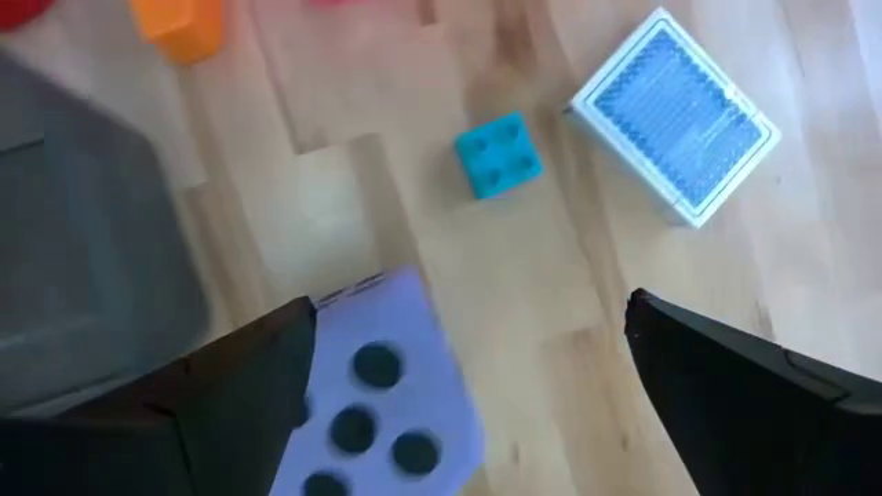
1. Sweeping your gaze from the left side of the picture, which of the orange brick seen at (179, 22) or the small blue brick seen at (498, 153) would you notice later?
The small blue brick
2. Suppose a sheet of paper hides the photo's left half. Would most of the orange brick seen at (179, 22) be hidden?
Yes
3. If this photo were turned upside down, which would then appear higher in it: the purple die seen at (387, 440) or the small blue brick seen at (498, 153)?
The purple die
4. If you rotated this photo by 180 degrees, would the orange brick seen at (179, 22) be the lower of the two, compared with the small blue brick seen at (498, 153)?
Yes
